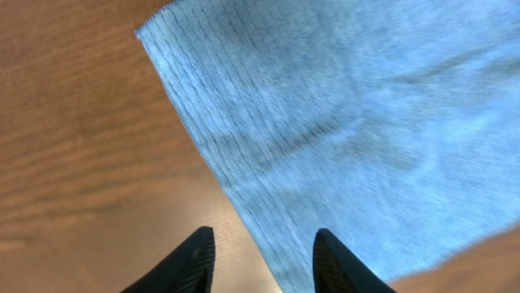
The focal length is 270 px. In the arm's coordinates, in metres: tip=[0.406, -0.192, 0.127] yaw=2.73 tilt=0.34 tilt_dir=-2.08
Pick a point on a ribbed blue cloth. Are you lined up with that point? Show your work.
Ribbed blue cloth: pixel (345, 98)
Spot straight below the gripper: (254, 167)
Error right in the picture ≈ 0.076 m
Error up in the picture ≈ 0.061 m
Picture right, in the arm's axes = (cos(yaw), sin(yaw)) = (cos(2.73), sin(2.73)) = (-0.916, 0.400)
Picture up, in the arm's axes = (-sin(yaw), cos(yaw)) = (-0.400, -0.916)
Move = error right · picture right + error up · picture up = 0.076 · (-0.916, 0.400) + 0.061 · (-0.400, -0.916) = (-0.094, -0.025) m
New position = tip + move = (0.406, -0.192) + (-0.094, -0.025) = (0.312, -0.217) m
Length of the move = √((-0.094)² + (-0.025)²) = 0.097 m
Lined up (within 0.02 m)? 0.097 ≥ 0.02, so no
